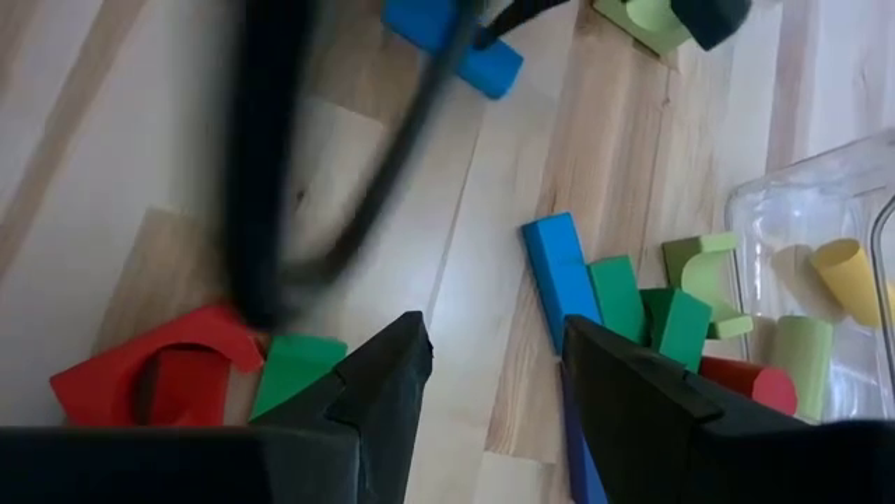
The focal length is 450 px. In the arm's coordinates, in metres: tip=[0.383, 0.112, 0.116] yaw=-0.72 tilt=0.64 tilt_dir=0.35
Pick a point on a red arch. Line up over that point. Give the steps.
Red arch: pixel (105, 388)
Where the gripper would land: (394, 336)
Error right in the picture ~ -0.105 m
Error up in the picture ~ -0.019 m
Picture right, in the arm's axes = (cos(yaw), sin(yaw)) = (cos(-0.72), sin(-0.72)) = (0.752, -0.659)
Picture up, in the arm's axes = (-sin(yaw), cos(yaw)) = (0.659, 0.752)
Move = error right * picture right + error up * picture up = -0.105 * (0.752, -0.659) + (-0.019) * (0.659, 0.752) = (-0.091, 0.055) m
Target = tip + move = (0.383, 0.112) + (-0.091, 0.055) = (0.292, 0.167) m
Length of the move = sqrt((-0.091)**2 + 0.055**2) = 0.106 m
Already lined up (within 0.02 m)? 0.106 >= 0.02, so no
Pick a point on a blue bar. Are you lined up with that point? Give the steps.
Blue bar: pixel (561, 280)
Where the gripper would land: (394, 336)
Error right in the picture ~ 0.086 m
Error up in the picture ~ 0.030 m
Picture right, in the arm's axes = (cos(yaw), sin(yaw)) = (cos(-0.72), sin(-0.72)) = (0.752, -0.659)
Picture up, in the arm's axes = (-sin(yaw), cos(yaw)) = (0.659, 0.752)
Move = error right * picture right + error up * picture up = 0.086 * (0.752, -0.659) + 0.030 * (0.659, 0.752) = (0.084, -0.034) m
Target = tip + move = (0.383, 0.112) + (0.084, -0.034) = (0.467, 0.078) m
Length of the move = sqrt(0.084**2 + (-0.034)**2) = 0.091 m
Lined up (within 0.02 m)? 0.091 >= 0.02, so no
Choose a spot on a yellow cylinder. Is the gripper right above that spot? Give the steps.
Yellow cylinder: pixel (846, 273)
Where the gripper would land: (394, 336)
Error right in the picture ~ 0.309 m
Error up in the picture ~ 0.044 m
Picture right, in the arm's axes = (cos(yaw), sin(yaw)) = (cos(-0.72), sin(-0.72)) = (0.752, -0.659)
Picture up, in the arm's axes = (-sin(yaw), cos(yaw)) = (0.659, 0.752)
Move = error right * picture right + error up * picture up = 0.309 * (0.752, -0.659) + 0.044 * (0.659, 0.752) = (0.261, -0.171) m
Target = tip + move = (0.383, 0.112) + (0.261, -0.171) = (0.644, -0.059) m
Length of the move = sqrt(0.261**2 + (-0.171)**2) = 0.312 m
Lined up (within 0.02 m)? 0.312 >= 0.02, so no
